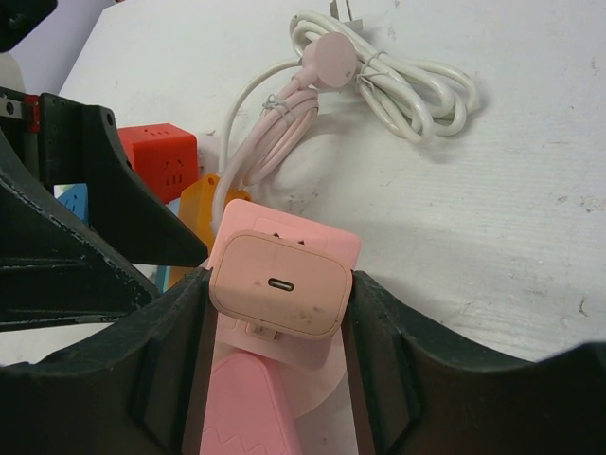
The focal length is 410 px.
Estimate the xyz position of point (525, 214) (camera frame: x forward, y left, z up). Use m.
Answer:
(0.229, -0.122, 0.007)

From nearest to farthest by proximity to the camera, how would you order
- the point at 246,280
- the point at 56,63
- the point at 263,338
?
1. the point at 246,280
2. the point at 263,338
3. the point at 56,63

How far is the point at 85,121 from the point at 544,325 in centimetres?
28.1

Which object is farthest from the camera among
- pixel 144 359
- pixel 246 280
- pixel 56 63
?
pixel 56 63

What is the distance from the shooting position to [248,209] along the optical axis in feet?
0.570

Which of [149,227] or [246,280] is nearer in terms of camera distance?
[246,280]

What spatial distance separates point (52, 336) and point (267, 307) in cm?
39.4

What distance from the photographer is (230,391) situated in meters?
0.186

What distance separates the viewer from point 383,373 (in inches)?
3.39

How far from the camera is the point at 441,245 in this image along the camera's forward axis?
0.246 metres

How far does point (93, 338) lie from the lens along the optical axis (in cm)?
8.4

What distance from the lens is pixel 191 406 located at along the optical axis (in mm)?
104

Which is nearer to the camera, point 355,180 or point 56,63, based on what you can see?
point 355,180

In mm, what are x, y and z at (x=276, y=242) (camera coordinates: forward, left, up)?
(132, 9, -5)

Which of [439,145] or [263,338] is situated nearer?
[263,338]

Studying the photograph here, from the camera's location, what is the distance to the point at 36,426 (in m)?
0.045

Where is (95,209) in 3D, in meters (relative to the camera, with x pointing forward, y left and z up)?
(0.254, 0.132, 0.011)

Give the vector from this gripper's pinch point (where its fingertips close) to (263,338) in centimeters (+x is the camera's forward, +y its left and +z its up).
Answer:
(1.5, 0.7, -2.7)

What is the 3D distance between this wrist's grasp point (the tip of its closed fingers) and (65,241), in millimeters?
85

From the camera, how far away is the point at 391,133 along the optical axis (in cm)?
29.9

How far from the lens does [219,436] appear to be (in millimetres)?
185

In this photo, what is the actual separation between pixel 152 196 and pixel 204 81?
0.252 metres

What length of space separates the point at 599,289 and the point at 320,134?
8.40 inches

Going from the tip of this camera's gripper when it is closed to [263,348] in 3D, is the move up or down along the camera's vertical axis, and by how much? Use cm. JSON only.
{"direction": "down", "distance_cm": 3.1}

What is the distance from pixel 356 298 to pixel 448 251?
0.139 m

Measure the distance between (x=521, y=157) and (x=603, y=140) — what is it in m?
0.039

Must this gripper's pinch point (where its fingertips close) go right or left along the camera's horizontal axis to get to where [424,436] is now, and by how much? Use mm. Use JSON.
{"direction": "right", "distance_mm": 28}
